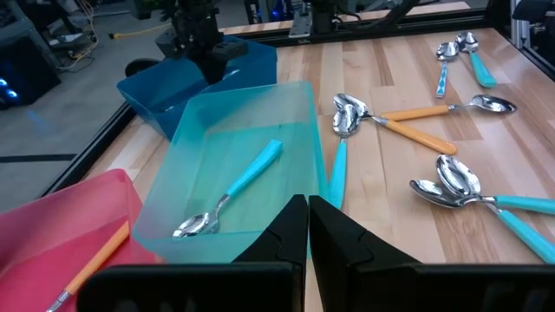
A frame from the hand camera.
Give me the range from the camera to the point at [9, 116]. I need it in centimeters.
Answer: 254.6
is the point at [401, 217] behind the point at [332, 252] depth-wise
Answer: yes
Okay, the point at [23, 174] versus the point at [94, 75]: which one's closer to the camera?
Answer: point at [23, 174]
In three-dimensional space, how far apart are the point at [337, 40] and the point at [23, 174], in centimeters?
Answer: 226.7
how far apart the point at [94, 75] and the point at [332, 252]
I need it in centimeters.
Answer: 361.3
